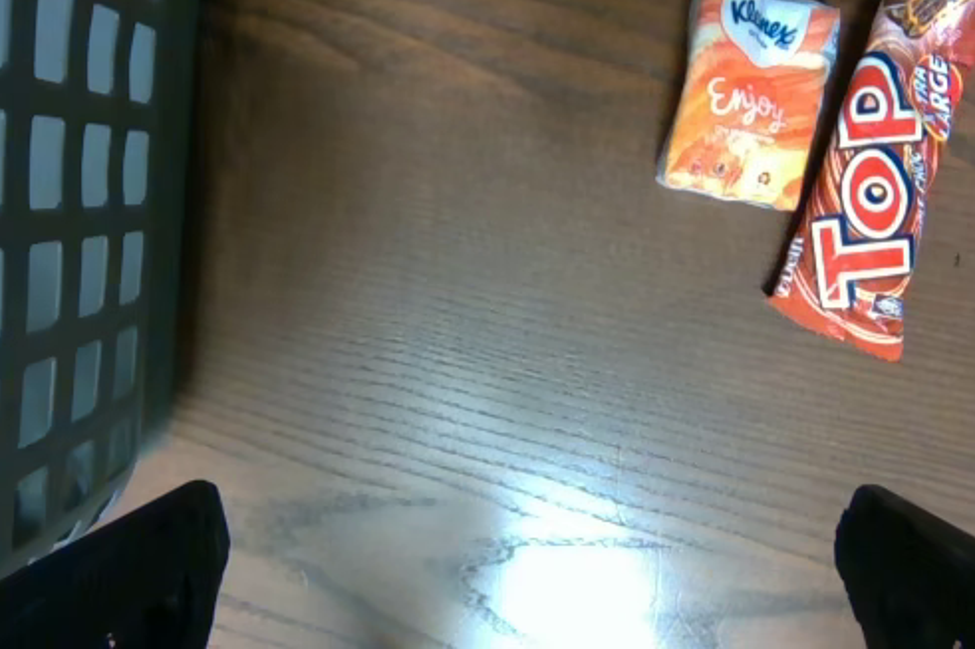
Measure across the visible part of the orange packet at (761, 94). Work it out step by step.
Actual size ≈ 5.0 cm
Edge pixels: (686, 80), (819, 106)
Apparent size = √((819 - 686)² + (106 - 80)²) = 136 px
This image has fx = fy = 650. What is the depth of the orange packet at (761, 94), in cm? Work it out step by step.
Distance from the camera = focal length · actual size / apparent size = 650 · 5.0 / 136 = 23.9 cm
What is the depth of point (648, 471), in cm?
28.4
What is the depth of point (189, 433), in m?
0.301
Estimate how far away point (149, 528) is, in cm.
8.1
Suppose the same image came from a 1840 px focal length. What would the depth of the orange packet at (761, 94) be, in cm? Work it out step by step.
Distance from the camera = focal length · actual size / apparent size = 1840 · 5.0 / 136 = 67.6 cm
